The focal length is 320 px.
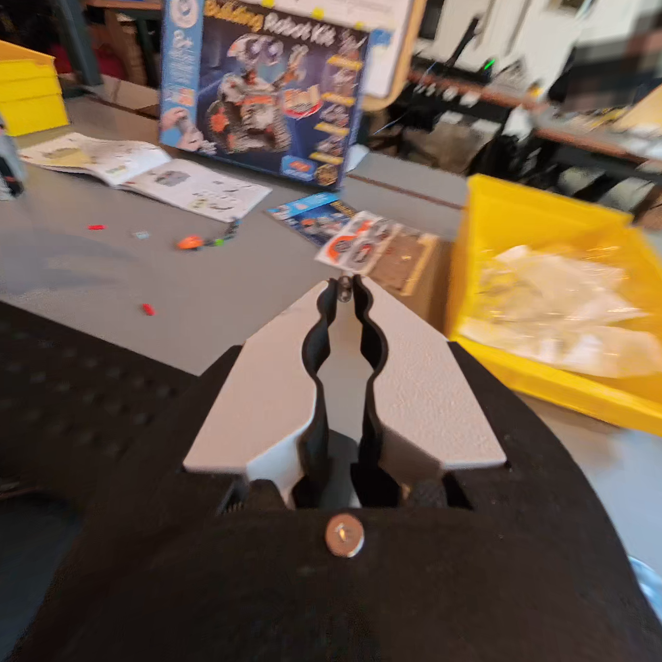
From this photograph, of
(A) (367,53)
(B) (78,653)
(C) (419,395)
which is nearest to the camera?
(B) (78,653)

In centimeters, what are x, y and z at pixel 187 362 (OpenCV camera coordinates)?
(-12.8, 2.6, 30.2)

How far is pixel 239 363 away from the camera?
0.299 feet

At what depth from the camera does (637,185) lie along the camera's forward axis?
9.503 ft

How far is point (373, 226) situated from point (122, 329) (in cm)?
35.8

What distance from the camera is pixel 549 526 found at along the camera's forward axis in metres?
0.055

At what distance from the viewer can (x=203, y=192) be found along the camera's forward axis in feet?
1.636

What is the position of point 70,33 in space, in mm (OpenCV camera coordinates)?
(-552, -635, 679)

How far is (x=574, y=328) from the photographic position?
0.927ft

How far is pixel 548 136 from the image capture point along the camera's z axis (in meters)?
1.479

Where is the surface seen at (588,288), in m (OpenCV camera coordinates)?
(0.247, -0.042, 0.294)

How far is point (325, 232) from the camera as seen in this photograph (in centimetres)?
46.6

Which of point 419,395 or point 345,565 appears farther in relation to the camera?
point 419,395

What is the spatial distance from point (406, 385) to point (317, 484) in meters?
0.172

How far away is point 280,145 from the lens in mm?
509

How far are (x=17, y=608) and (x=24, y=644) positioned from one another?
22.4 centimetres

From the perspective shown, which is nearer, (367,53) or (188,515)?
(188,515)

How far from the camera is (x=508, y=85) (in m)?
1.504

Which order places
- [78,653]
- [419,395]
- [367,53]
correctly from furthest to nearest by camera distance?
1. [367,53]
2. [419,395]
3. [78,653]

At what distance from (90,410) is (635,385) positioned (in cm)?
46.0

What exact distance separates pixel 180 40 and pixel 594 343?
69.1cm

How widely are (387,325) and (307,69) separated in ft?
1.746
